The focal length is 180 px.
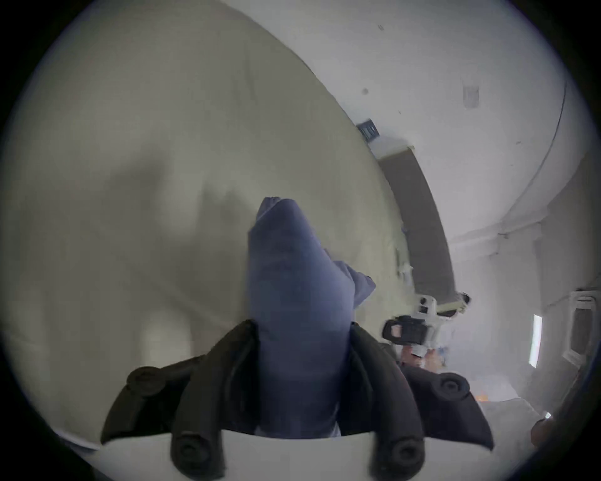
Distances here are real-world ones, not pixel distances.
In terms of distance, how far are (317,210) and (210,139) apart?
0.556 feet

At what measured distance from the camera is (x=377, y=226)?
0.559 m

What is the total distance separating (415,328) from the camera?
0.228 metres

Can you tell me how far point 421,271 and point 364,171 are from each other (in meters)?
0.710

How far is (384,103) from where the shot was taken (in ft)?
2.681

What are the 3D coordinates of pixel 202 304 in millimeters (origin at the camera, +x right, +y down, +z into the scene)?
(-67, 43, 104)

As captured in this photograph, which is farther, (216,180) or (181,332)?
(216,180)

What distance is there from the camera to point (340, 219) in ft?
1.034

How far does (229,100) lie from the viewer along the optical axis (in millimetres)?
151

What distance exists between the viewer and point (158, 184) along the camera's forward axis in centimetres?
9.2

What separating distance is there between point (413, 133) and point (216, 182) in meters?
1.492

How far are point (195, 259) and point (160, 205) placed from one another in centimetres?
4.5

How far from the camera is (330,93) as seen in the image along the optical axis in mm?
733

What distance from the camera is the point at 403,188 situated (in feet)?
3.530

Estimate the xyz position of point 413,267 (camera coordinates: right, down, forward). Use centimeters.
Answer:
(68.4, 15.8, 93.1)

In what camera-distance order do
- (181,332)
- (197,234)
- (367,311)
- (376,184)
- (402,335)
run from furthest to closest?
1. (376,184)
2. (367,311)
3. (402,335)
4. (197,234)
5. (181,332)

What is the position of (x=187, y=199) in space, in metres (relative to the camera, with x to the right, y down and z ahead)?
(-0.082, -0.030, 0.110)

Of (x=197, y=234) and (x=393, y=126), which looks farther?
(x=393, y=126)

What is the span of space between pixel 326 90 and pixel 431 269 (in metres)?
1.141

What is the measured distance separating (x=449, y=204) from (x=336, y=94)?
180.8 centimetres

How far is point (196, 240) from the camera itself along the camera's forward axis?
0.111 m

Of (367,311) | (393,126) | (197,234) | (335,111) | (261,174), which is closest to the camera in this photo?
(197,234)
